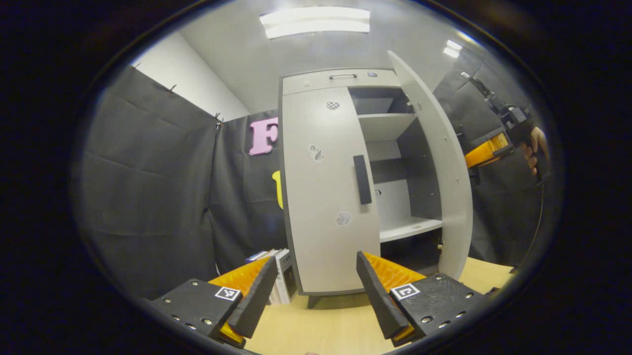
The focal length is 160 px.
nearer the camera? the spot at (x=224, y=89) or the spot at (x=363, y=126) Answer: The spot at (x=363, y=126).
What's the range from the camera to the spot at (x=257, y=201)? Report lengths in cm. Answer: 102 cm.
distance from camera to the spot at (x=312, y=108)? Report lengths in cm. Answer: 52 cm.
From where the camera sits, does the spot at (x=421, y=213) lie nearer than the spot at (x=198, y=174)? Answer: Yep.
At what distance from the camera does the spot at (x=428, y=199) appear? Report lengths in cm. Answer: 51 cm.
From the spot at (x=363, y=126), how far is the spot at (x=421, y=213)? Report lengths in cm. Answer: 50 cm.
